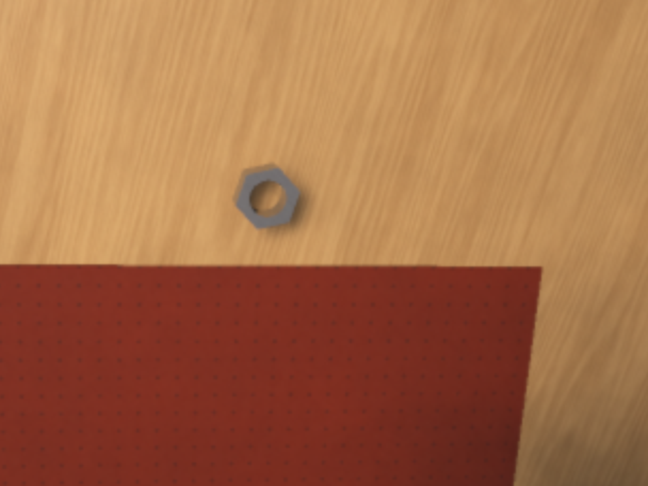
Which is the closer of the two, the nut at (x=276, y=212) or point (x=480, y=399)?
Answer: nut at (x=276, y=212)
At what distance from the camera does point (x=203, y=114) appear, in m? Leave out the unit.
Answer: 0.366
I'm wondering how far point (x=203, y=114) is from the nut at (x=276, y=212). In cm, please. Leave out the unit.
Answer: 5.5
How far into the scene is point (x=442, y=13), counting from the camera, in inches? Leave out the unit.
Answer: 14.9
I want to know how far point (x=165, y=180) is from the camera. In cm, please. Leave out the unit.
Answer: 37.0
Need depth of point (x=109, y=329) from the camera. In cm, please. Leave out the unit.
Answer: 38.2
